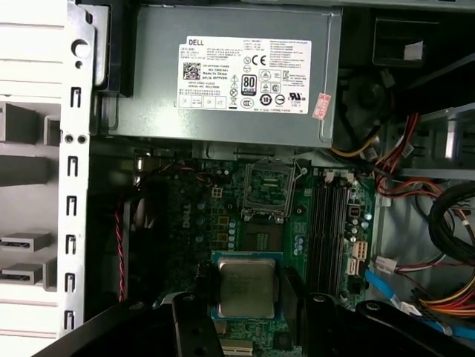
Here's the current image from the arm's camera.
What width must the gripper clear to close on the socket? 50 mm
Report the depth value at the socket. 317 mm
